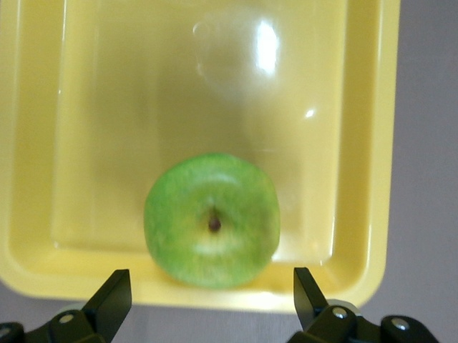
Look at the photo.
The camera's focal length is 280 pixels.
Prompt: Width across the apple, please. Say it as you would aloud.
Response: Seventy-one millimetres.

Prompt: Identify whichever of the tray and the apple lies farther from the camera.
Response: The tray.

